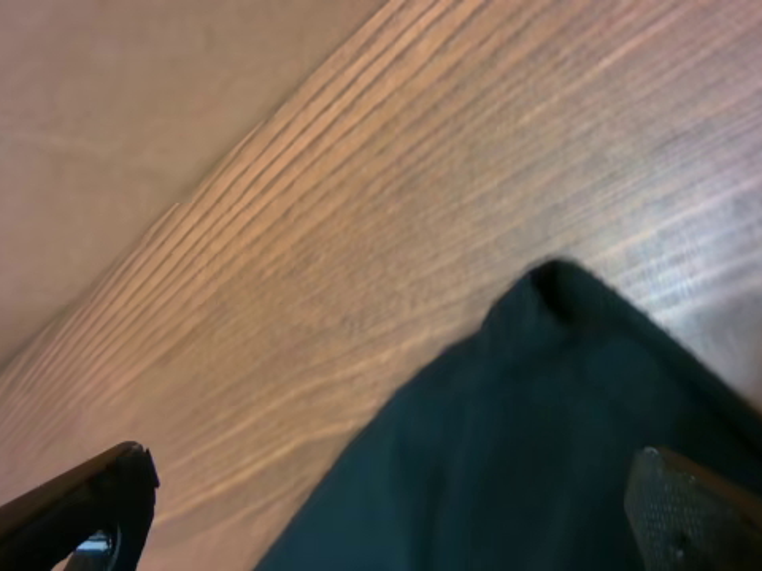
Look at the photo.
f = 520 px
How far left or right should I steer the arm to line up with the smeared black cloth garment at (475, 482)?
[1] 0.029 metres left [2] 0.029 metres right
2
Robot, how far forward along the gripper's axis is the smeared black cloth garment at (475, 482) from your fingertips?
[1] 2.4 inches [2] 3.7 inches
1
